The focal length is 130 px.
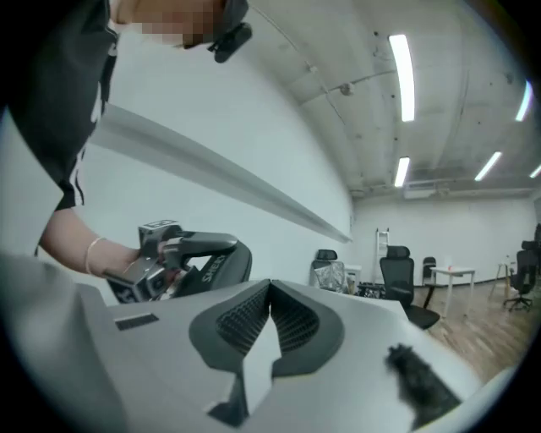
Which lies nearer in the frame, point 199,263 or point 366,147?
point 199,263

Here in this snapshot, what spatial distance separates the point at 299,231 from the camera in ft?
4.97

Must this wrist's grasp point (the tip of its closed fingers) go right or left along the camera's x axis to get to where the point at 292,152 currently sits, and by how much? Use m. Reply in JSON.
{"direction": "right", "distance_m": 0.214}

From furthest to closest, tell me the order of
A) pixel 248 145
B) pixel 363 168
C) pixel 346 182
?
pixel 346 182 → pixel 363 168 → pixel 248 145

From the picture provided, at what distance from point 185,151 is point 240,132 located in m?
0.38

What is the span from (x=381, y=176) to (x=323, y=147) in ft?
7.13

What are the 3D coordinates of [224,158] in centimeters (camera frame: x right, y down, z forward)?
(-28.1, -33.7, 68.0)

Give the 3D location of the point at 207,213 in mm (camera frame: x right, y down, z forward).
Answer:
(-403, -18, 738)

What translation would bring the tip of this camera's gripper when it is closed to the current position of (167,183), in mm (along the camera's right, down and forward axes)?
(-568, -236, 466)

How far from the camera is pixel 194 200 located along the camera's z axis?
0.68 meters

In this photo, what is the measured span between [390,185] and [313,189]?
3.28m

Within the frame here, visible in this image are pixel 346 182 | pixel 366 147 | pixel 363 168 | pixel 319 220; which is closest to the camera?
pixel 319 220

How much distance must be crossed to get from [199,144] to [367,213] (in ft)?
15.24

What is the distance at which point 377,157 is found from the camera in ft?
7.39

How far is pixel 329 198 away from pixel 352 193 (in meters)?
2.42

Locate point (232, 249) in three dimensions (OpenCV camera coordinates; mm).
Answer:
(-57, 47, 170)

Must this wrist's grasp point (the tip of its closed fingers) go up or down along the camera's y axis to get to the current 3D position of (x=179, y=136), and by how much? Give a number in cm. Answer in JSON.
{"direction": "up", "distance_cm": 46.1}

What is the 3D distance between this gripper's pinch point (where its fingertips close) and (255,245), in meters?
0.93

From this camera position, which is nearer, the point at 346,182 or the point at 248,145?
the point at 248,145

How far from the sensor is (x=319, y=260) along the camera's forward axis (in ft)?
5.71

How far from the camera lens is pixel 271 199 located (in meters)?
1.18

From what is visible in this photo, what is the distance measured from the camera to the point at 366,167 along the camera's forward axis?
2.60 m

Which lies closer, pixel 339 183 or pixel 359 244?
pixel 339 183

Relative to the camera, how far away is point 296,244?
144.5cm

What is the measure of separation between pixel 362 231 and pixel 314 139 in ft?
10.97

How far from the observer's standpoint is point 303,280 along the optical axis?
1549 mm

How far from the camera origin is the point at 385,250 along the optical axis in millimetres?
2940
